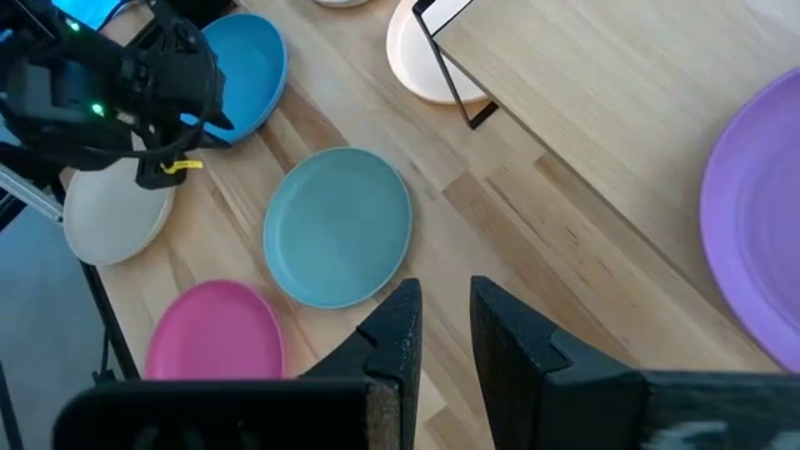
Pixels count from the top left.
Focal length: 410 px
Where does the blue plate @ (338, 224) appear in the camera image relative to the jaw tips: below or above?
In the camera image, the blue plate @ (338, 224) is above the jaw tips.
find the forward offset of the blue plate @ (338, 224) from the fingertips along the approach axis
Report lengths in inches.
13.9 inches ahead.
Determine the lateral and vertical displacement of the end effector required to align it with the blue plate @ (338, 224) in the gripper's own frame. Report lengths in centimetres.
Shift 9.4 centimetres left and 11.2 centimetres down.
